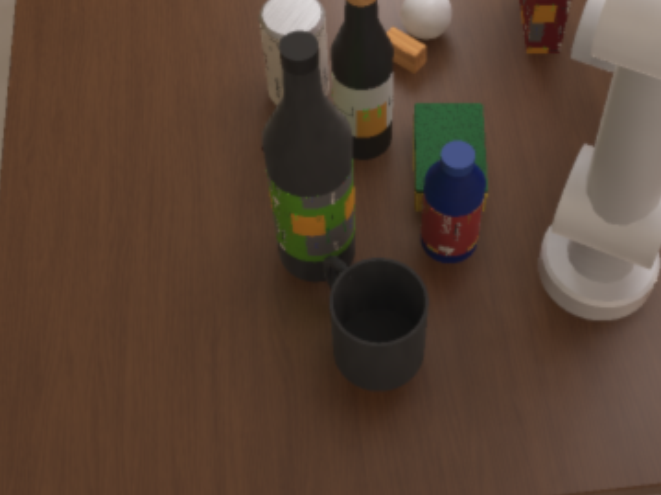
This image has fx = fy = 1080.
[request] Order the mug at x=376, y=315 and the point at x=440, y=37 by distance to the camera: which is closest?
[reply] the mug at x=376, y=315
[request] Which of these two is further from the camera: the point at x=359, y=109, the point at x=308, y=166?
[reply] the point at x=359, y=109
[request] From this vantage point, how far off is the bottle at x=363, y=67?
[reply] 39.1 in
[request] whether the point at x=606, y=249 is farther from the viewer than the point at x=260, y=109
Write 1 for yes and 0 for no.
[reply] 0
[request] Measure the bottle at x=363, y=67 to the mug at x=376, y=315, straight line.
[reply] 9.2 in
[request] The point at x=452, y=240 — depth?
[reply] 39.9 in
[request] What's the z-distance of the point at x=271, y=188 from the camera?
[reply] 37.1 in
